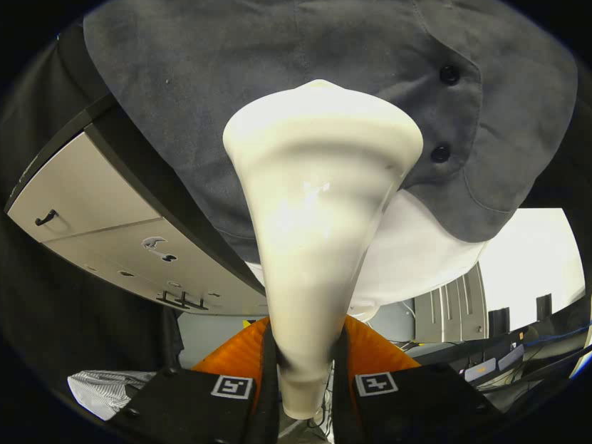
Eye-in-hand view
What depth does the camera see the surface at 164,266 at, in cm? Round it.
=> It's about 39 cm away.
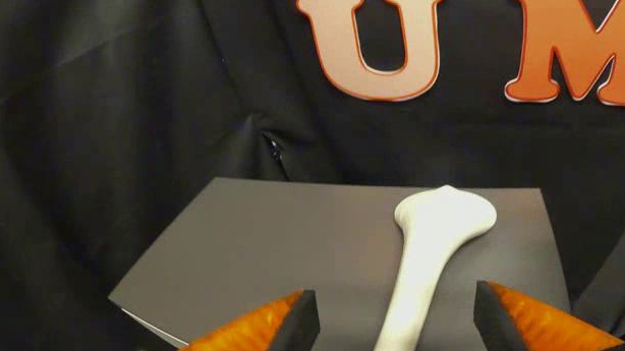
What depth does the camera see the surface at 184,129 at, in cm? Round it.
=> It's about 84 cm away.
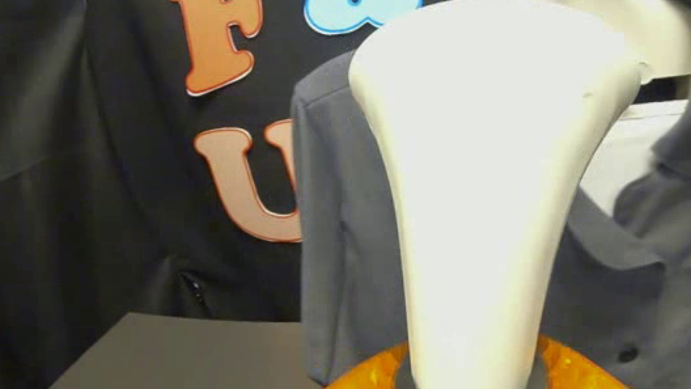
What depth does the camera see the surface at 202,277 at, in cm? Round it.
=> It's about 123 cm away.
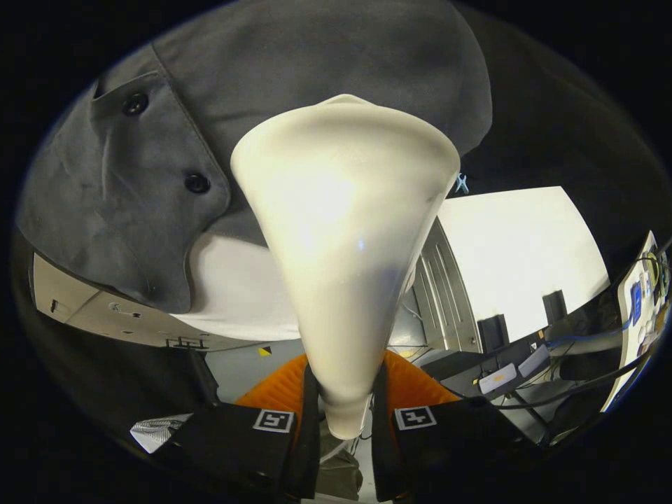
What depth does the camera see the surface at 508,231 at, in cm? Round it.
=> It's about 42 cm away.
